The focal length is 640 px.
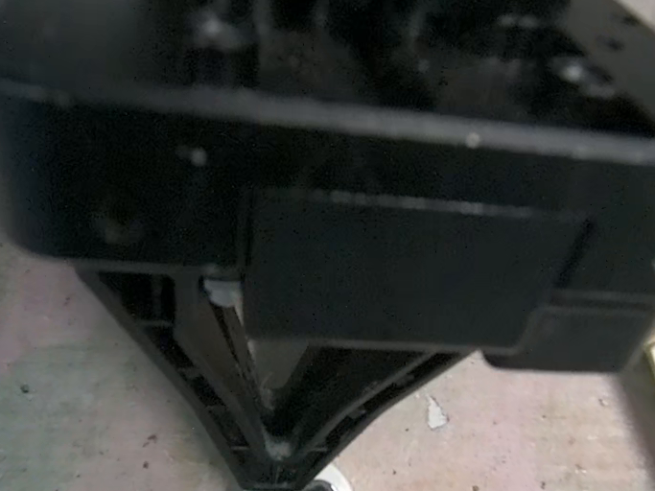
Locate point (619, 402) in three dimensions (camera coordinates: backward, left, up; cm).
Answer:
(-15.5, -7.2, -3.7)

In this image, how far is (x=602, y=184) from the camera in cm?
5.4

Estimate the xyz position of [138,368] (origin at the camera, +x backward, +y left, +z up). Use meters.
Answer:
(-0.153, 0.045, -0.029)

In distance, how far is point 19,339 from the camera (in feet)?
0.50

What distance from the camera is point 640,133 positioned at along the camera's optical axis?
5.6 cm

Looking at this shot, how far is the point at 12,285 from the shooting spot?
6.15 inches

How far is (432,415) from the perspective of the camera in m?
0.15

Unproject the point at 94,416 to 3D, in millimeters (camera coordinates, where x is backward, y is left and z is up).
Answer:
(-151, 56, -39)

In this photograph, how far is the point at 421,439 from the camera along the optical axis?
0.15m

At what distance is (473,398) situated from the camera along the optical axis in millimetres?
154

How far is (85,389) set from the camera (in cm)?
15.2

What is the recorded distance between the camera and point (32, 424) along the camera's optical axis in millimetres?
150
